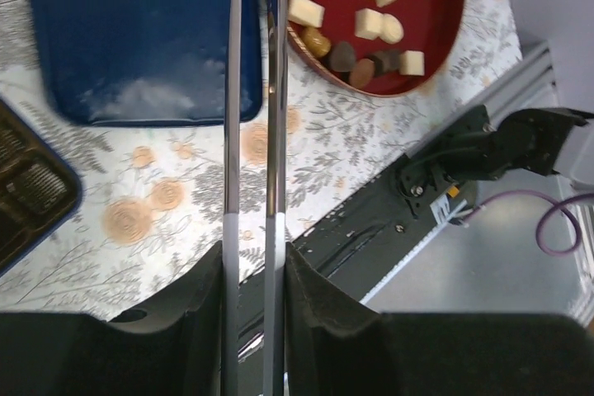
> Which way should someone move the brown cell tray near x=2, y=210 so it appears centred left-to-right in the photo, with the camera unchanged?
right
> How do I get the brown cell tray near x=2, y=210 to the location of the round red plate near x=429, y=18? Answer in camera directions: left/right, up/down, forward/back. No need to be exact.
right 40 cm, up 24 cm and forward 19 cm
